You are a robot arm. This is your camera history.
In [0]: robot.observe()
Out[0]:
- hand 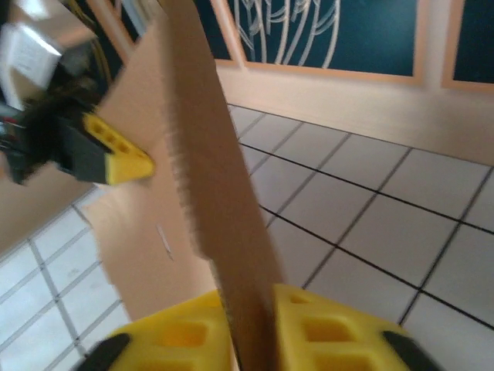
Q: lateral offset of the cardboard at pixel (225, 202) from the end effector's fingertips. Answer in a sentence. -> The side-to-side move that centers the gripper on the cardboard at pixel (225, 202) is 0.3 inches to the left.
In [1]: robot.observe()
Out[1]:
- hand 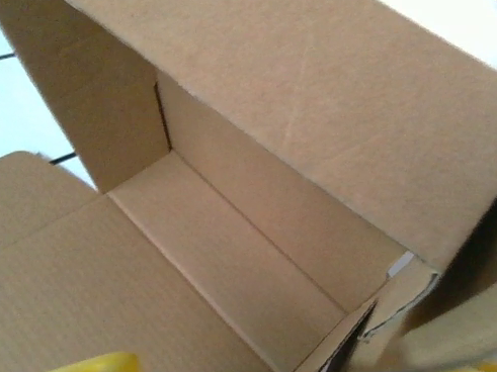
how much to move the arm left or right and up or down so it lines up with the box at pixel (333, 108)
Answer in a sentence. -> Along its own axes, the gripper should go toward the box at pixel (333, 108) by 0.4 inches to the right and 2.3 inches up.
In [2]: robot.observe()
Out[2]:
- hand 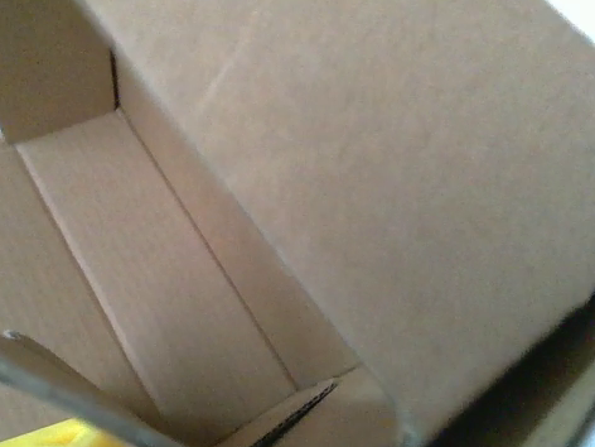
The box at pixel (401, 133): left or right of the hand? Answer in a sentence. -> From the hand's current position, the box at pixel (401, 133) is to the right.
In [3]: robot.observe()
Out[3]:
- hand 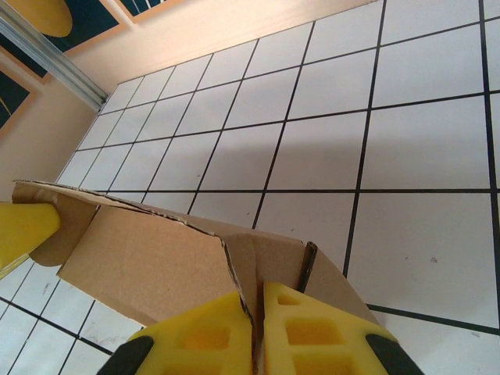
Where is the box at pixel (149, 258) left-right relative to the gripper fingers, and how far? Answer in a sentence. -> The sideways correction needed to align the end effector with the box at pixel (149, 258) is 2.1 inches to the left.
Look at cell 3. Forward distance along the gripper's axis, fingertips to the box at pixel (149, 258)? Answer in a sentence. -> The fingertips would come level with the box at pixel (149, 258) after a forward move of 2.2 inches.
